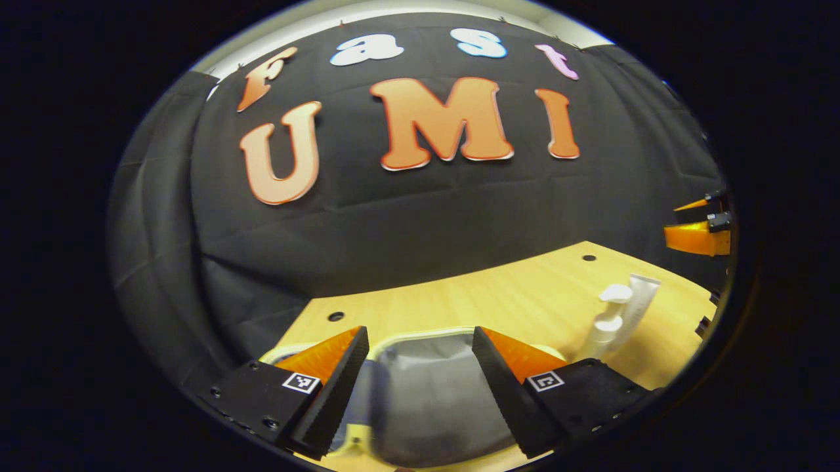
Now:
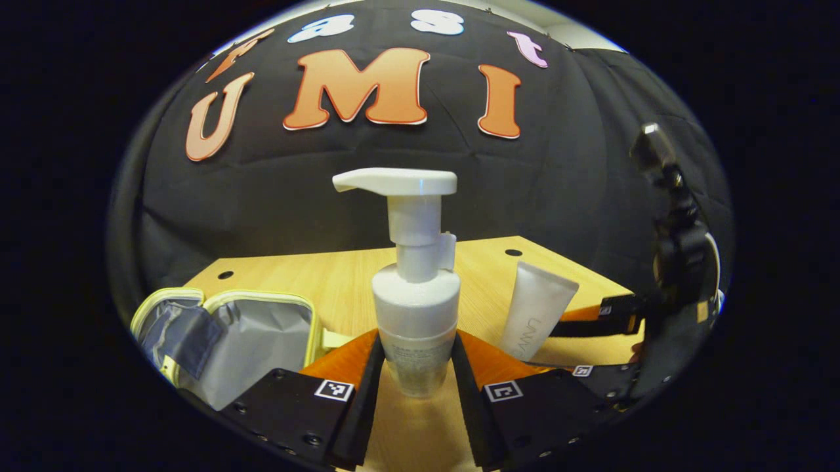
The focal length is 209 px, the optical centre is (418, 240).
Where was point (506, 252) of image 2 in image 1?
[584, 258]
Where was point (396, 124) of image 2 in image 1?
[490, 160]
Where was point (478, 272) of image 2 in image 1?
[573, 281]
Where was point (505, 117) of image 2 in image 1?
[566, 138]
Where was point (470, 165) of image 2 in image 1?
[548, 188]
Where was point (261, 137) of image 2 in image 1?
[358, 178]
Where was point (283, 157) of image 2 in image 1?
[388, 196]
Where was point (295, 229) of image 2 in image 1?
[407, 263]
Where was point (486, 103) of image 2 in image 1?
[551, 128]
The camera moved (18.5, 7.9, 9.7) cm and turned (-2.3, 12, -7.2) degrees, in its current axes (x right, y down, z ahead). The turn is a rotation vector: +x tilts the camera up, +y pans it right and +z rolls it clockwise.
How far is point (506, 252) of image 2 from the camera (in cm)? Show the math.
Match in image 1: (584, 258)
Lens distortion: too large to triangulate
Depth ~ 58.4 cm
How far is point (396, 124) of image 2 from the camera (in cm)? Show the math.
Match in image 1: (490, 160)
Lens distortion: too large to triangulate
Depth ~ 48.4 cm
